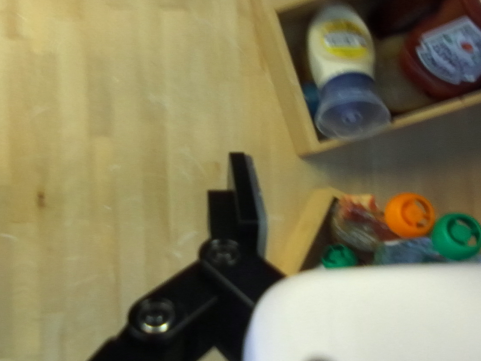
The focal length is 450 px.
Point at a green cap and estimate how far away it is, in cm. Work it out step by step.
Pixel: (340, 256)
Edges: (322, 257), (354, 254)
Size in pixels = √((354 − 322)² + (257 − 254)²) = 32 px
Real size ≈ 3.1 cm
Distance = focal length × real size ÷ size in pixels = 450 × 3.1 ÷ 32 = 43.6 cm
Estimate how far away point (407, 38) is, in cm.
43.2
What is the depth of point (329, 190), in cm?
44.2
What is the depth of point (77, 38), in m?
0.488
